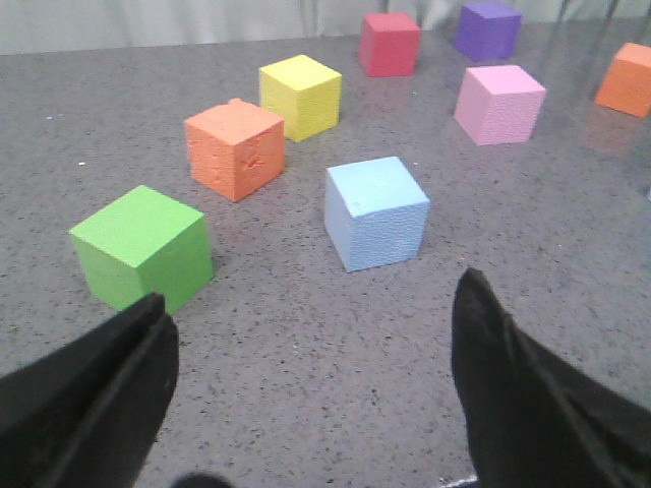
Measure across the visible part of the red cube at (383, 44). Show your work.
Real span ≈ 7.5 cm
Edges: (360, 44), (418, 44)
Span in pixels = 418 − 360 = 58 px
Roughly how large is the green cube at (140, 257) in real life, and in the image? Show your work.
Real span ≈ 9.6 cm
Edges: (90, 290), (204, 218)
Span in pixels = √((204 − 90)² + (290 − 218)²) = 135 px
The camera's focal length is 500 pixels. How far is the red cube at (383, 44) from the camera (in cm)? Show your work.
Depth = focal length × real span ÷ span in pixels = 500 × 7.5 ÷ 58 = 64.7 cm
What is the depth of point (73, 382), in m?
0.073
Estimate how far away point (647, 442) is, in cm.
6.4
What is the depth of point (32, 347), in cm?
32.4
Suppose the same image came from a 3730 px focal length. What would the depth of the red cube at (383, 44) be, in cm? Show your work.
Depth = focal length × real span ÷ span in pixels = 3730 × 7.5 ÷ 58 = 482.3 cm
